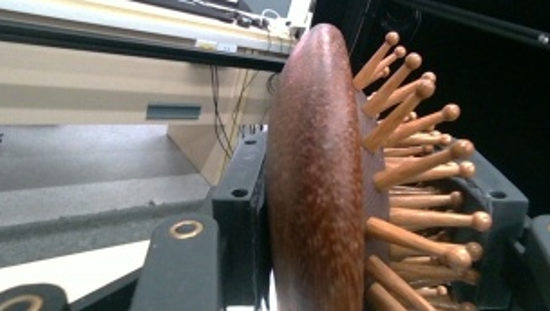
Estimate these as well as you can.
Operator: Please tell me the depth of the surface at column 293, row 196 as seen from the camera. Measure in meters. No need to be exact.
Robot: about 0.07 meters
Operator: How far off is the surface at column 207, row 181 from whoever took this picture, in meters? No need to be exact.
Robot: about 1.87 meters
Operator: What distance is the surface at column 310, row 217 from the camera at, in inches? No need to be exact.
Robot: about 3 inches
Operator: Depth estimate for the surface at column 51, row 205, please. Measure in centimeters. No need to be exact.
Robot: about 148 centimeters
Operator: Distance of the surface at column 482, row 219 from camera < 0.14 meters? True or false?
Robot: true
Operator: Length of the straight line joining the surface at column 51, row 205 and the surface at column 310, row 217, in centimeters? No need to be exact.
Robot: about 163 centimeters
